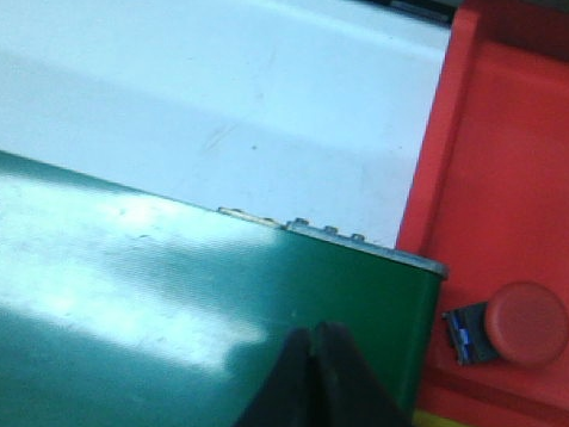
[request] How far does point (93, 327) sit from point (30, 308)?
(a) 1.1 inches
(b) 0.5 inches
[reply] (a)
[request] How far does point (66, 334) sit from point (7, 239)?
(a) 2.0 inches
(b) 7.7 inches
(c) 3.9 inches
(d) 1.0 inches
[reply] (a)
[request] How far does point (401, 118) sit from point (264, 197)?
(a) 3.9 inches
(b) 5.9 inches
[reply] (a)
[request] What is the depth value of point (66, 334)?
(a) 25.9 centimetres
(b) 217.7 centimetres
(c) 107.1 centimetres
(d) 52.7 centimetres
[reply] (a)
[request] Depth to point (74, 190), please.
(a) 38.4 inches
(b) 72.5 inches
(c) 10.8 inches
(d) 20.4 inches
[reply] (c)
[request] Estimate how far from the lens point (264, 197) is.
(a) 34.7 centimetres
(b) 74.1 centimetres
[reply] (a)
